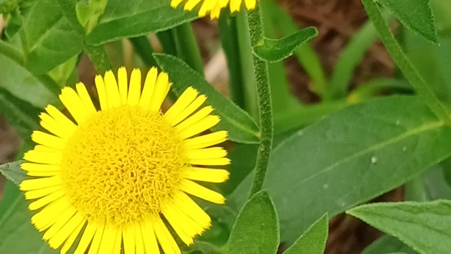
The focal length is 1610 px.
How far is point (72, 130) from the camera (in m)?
0.253
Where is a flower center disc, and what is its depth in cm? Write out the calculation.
Pixel: (123, 165)
Edges: (63, 187), (183, 142)
Span in pixels = √((183 − 63)² + (187 − 142)²) = 128 px
Real span ≈ 2.0 cm
Depth = focal length × real span / span in pixels = 1610 × 2.0 / 128 = 25.2 cm
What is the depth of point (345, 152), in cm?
28.1
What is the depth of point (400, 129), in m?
0.280
